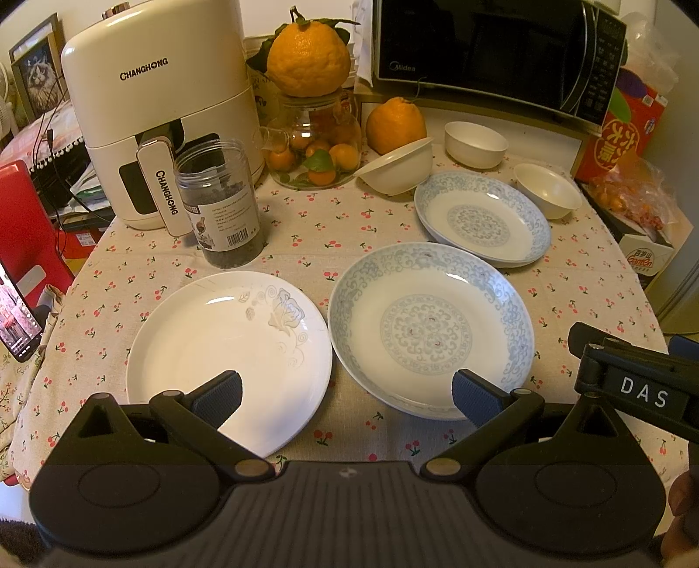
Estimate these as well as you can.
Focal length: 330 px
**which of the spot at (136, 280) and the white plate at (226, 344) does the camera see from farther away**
Farther: the spot at (136, 280)

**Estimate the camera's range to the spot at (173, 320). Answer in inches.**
Looks like 10.5 in.

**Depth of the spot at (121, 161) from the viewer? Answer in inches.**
11.0 in or so.

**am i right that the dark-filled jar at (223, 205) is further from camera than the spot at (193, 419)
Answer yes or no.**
Yes

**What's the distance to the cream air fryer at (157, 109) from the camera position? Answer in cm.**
The camera is 25.4 cm from the cream air fryer at (157, 109).

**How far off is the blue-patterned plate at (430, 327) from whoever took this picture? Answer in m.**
0.274 m from the camera.

